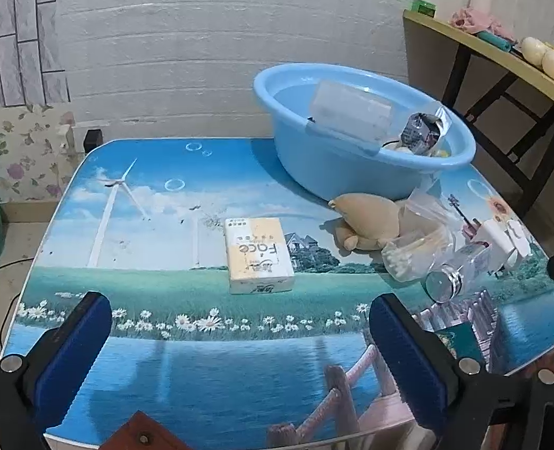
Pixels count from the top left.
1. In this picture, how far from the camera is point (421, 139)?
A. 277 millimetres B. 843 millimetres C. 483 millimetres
A
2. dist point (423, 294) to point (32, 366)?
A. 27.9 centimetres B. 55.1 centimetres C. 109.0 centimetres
A
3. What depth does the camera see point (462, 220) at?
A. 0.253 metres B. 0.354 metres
B
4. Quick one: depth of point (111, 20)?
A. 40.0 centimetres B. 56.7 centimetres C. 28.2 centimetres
B
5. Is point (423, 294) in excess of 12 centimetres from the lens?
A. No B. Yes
B
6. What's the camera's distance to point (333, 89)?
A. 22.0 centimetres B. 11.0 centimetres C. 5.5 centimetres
A
